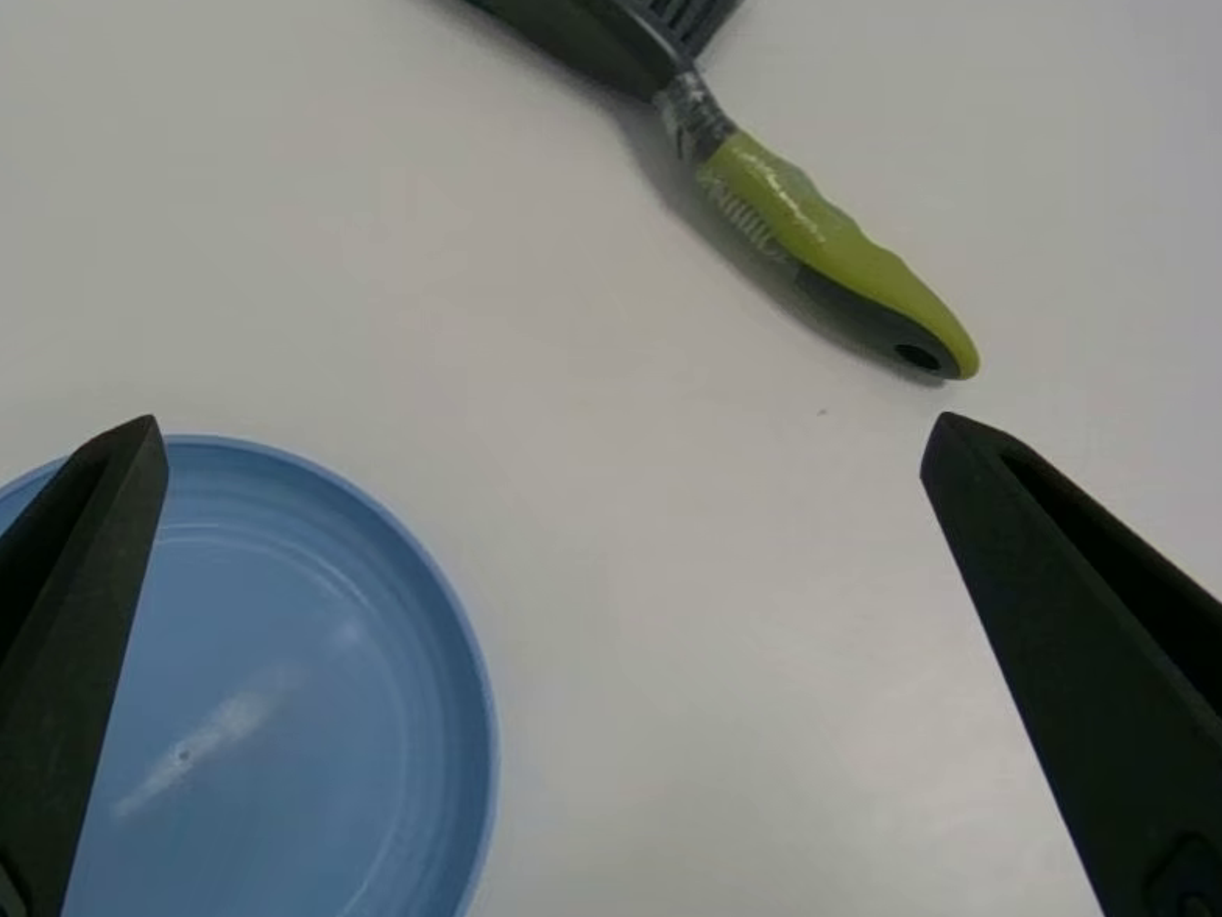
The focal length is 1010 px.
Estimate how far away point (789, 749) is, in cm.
32.2
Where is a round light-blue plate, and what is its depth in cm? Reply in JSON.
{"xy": [284, 839], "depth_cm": 31.2}
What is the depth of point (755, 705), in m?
0.326
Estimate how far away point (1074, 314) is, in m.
0.360
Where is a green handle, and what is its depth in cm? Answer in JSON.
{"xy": [851, 273], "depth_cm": 33.7}
